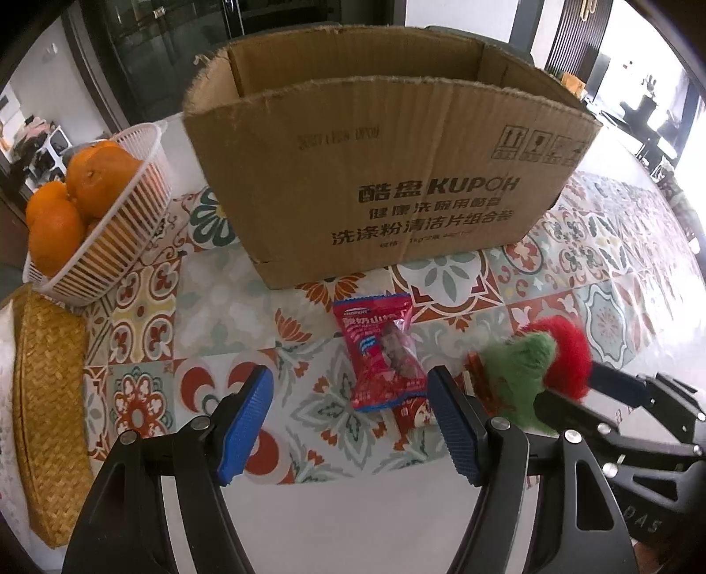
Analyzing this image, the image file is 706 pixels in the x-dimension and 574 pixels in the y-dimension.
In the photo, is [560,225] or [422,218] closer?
[422,218]

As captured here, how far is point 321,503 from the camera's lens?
0.479ft

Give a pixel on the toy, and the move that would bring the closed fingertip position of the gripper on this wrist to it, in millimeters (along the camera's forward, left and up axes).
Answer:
(543, 358), offset (-8, -109, 2)

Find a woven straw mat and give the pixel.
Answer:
[49, 411]

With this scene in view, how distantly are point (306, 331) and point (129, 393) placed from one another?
0.580 feet

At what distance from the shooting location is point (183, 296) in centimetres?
20.7

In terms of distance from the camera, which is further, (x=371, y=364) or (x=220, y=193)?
(x=371, y=364)

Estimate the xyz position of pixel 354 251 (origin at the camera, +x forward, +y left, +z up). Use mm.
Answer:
(176, -3, 32)

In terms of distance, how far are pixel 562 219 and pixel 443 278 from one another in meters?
0.199

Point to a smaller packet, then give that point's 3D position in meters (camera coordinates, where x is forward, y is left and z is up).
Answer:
(408, 417), at (0.153, -0.036, -0.072)

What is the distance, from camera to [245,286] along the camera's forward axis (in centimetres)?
20.9

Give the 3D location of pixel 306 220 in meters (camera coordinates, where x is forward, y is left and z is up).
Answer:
(0.136, 0.023, 0.041)

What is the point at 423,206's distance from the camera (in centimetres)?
14.5

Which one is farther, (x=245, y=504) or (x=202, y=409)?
(x=202, y=409)

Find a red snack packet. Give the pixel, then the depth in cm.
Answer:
(382, 349), 16.2 cm

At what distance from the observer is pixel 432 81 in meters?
0.073

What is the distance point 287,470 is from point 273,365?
0.077 metres

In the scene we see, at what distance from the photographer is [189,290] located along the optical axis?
209mm

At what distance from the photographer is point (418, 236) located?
174 mm

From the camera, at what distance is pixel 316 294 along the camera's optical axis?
0.205 m

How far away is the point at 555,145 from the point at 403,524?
261 millimetres
